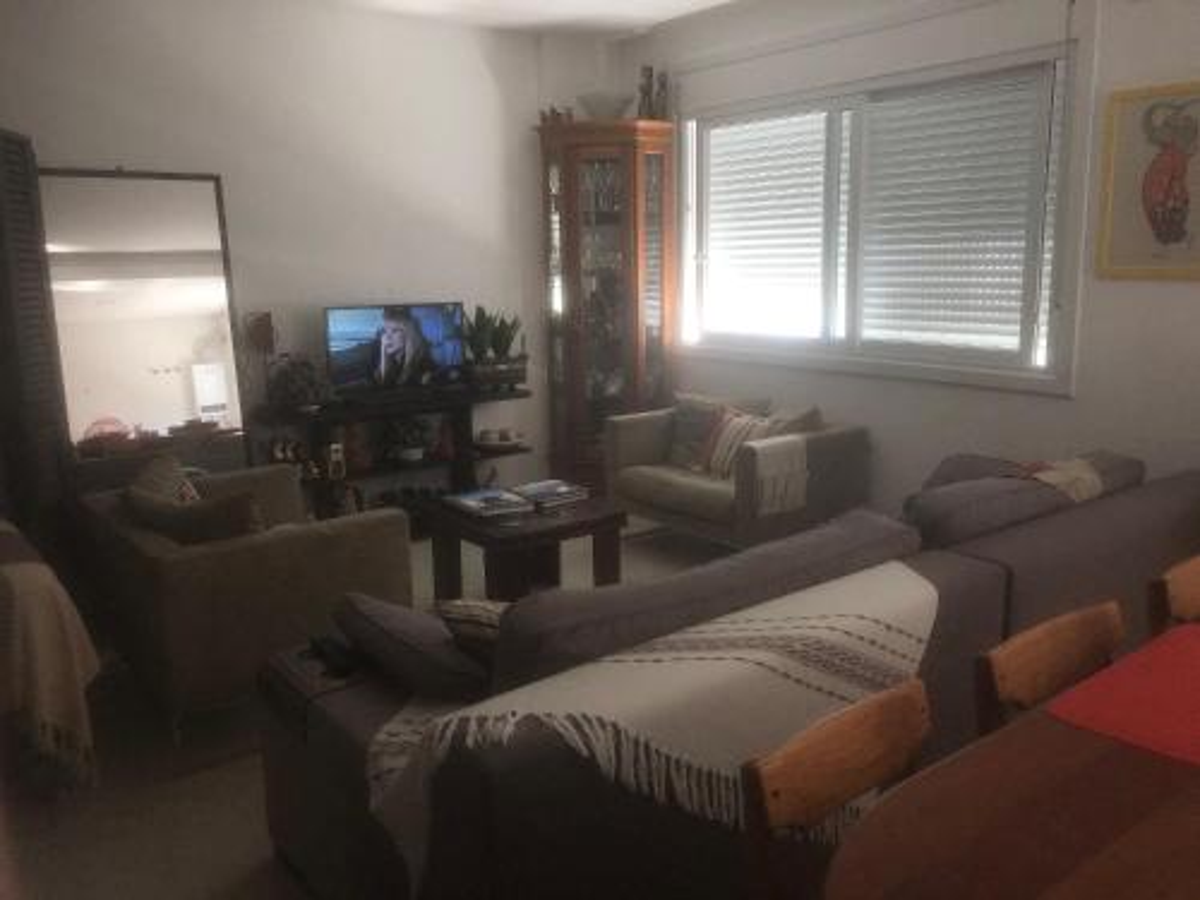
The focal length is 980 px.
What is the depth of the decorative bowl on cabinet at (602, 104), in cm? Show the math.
Opposite edges: (577, 103), (633, 103)
Real size ≈ 30.1 cm
Size in pixels = 633 - 577 = 56 px
Distance = focal length · real size / size in pixels = 980 · 30.1 / 56 = 526.8 cm
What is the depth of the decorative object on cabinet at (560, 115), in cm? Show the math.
Opposite edges: (539, 115), (575, 114)
Real size ≈ 19.5 cm
Size in pixels = √((575 - 539)² + (115 - 114)²) = 36 px
Distance = focal length · real size / size in pixels = 980 · 19.5 / 36 = 530.8 cm
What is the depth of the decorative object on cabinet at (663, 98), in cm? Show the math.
Opposite edges: (663, 70), (663, 120)
Real size ≈ 27.7 cm
Size in pixels = 120 - 70 = 50 px
Distance = focal length · real size / size in pixels = 980 · 27.7 / 50 = 542.9 cm
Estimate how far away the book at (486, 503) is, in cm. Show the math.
Opposite edges: (450, 503), (532, 503)
Real size ≈ 30.4 cm
Size in pixels = 532 - 450 = 82 px
Distance = focal length · real size / size in pixels = 980 · 30.4 / 82 = 363.3 cm
